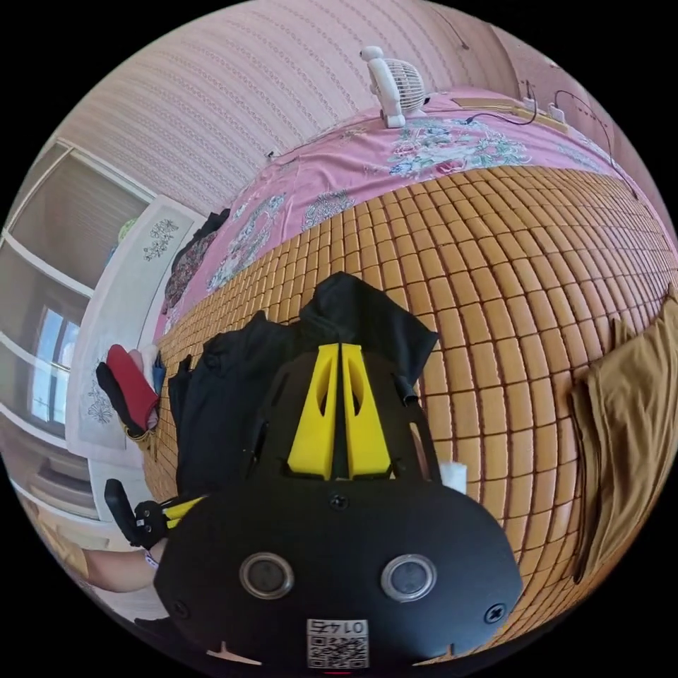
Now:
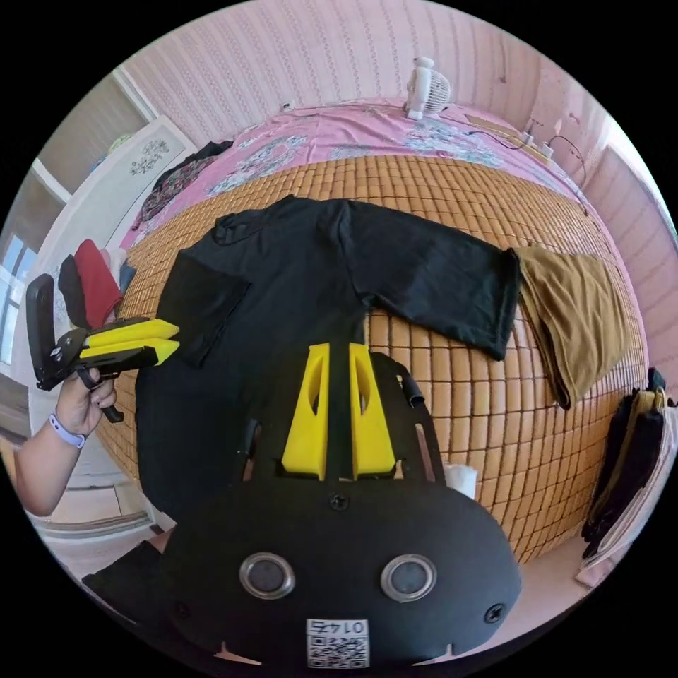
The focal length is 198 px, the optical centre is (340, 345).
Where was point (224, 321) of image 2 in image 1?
[227, 472]
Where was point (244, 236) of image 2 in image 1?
[228, 369]
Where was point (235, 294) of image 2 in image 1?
[230, 446]
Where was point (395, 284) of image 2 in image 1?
hidden
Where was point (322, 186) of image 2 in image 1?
[295, 284]
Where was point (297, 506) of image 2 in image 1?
on the gripper
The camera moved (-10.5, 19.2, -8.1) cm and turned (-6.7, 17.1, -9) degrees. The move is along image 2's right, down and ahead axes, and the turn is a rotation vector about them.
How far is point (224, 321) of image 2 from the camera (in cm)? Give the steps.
Match in image 1: (227, 472)
Lens distortion: too large to triangulate
Depth by eye ≈ 29.8 cm
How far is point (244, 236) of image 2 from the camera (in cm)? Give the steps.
Match in image 1: (228, 369)
Lens distortion: too large to triangulate
Depth by eye ≈ 34.3 cm
